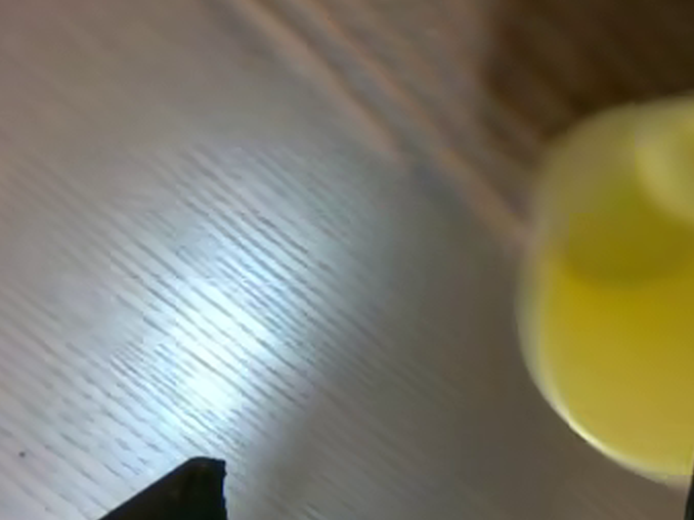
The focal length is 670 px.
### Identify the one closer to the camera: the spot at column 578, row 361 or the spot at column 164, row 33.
the spot at column 578, row 361

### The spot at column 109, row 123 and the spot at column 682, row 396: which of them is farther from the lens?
the spot at column 109, row 123

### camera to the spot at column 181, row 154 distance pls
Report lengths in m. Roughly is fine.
approximately 0.21 metres

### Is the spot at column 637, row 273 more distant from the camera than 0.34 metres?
no

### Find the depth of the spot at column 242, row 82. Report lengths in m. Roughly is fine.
approximately 0.20 metres

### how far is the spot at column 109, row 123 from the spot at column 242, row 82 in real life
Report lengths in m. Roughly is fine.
approximately 0.04 metres

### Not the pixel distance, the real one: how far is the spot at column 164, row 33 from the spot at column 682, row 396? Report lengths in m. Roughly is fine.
approximately 0.17 metres

